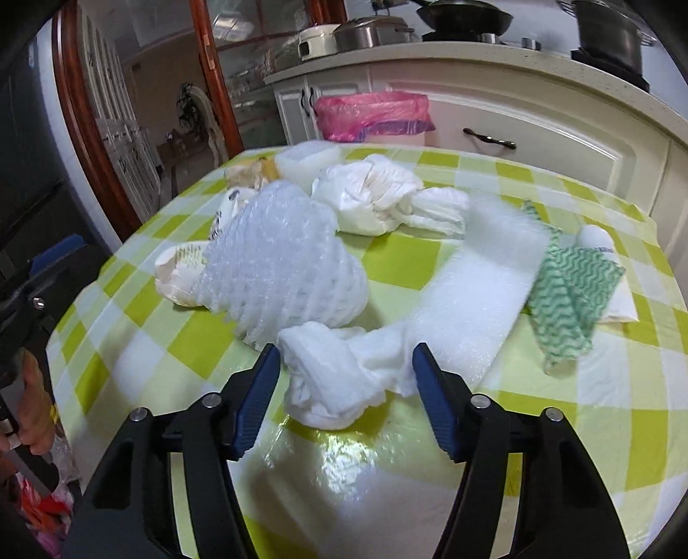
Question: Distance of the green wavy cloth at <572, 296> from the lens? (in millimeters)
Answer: Approximately 112 millimeters

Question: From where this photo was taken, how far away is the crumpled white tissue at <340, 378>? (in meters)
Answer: Approximately 0.106 meters

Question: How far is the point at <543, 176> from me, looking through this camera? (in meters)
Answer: Approximately 0.285 meters

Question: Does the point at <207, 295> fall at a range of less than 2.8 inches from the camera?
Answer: Nope

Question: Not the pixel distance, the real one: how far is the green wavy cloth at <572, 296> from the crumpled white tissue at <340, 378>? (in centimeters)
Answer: Approximately 13.7 centimeters

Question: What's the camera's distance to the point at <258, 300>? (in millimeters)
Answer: Approximately 119 millimeters

